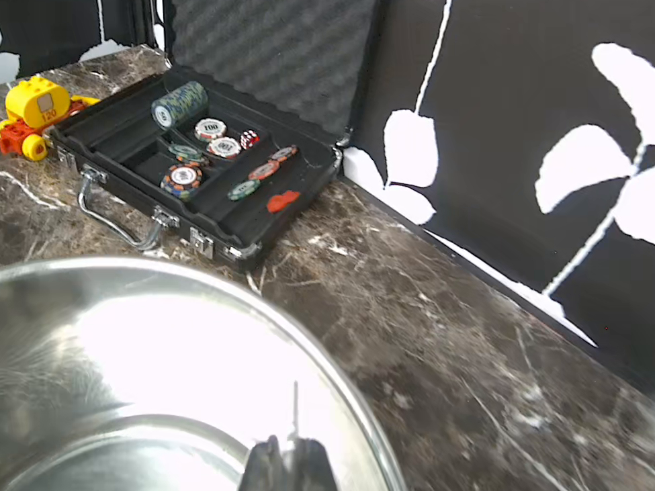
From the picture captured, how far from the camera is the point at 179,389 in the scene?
271 millimetres

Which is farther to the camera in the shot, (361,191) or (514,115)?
(361,191)

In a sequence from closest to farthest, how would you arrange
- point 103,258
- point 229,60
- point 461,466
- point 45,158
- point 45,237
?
point 103,258 < point 461,466 < point 45,237 < point 45,158 < point 229,60

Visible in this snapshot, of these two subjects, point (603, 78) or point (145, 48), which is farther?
point (145, 48)

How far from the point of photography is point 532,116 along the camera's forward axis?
0.430 m

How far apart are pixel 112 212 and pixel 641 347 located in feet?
1.764

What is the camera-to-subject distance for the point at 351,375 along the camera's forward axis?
0.399 meters

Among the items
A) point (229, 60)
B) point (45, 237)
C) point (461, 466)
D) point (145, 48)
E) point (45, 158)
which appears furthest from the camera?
point (145, 48)

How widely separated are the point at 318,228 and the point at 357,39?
0.195m

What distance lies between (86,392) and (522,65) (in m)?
0.420

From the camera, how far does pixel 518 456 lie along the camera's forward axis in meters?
0.383

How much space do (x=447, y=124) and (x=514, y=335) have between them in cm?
20.6

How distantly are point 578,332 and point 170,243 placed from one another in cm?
42.4

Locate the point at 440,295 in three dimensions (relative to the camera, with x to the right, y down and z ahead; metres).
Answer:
(0.109, 0.045, 0.474)

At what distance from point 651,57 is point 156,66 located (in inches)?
24.57

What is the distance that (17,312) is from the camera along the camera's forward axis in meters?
0.215

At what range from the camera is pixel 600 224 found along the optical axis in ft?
1.433

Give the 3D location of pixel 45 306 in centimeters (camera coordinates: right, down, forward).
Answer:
(-14.5, 2.9, 22.0)

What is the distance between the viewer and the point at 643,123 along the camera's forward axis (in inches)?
14.94

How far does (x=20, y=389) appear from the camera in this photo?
236 millimetres

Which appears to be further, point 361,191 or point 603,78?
point 361,191

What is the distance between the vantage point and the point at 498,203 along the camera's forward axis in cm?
49.3

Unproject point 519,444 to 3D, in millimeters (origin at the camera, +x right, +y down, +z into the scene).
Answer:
(148, 144, 390)
